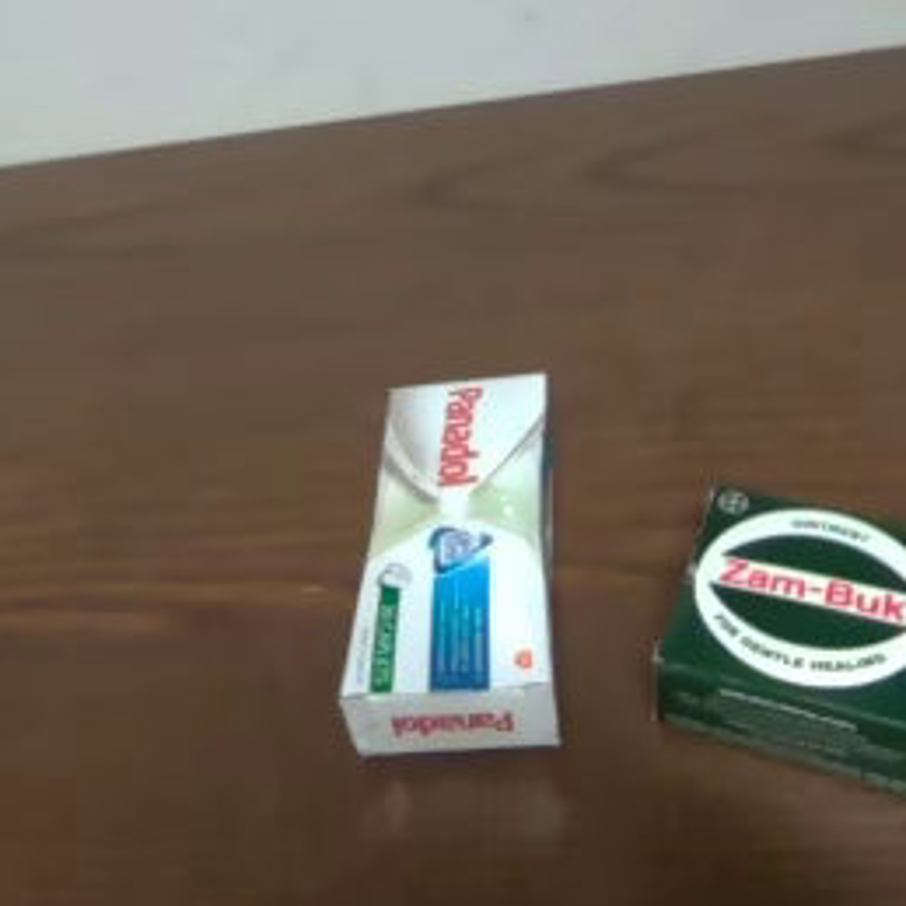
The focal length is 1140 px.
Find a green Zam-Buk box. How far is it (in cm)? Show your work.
Position in the image: (813, 620)
Edges: (785, 756), (839, 517)
Span in the image = sqrt((839 - 785)**2 + (756 - 517)**2) = 245 px
Actual span ~ 6.1 cm
Depth = focal length * actual span / span in the image = 1140 * 6.1 / 245 = 28.4 cm
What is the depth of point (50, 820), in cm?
27.8
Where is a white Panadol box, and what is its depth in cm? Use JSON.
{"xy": [449, 673], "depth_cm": 26.7}
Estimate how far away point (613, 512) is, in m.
0.341
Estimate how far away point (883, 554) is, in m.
0.276
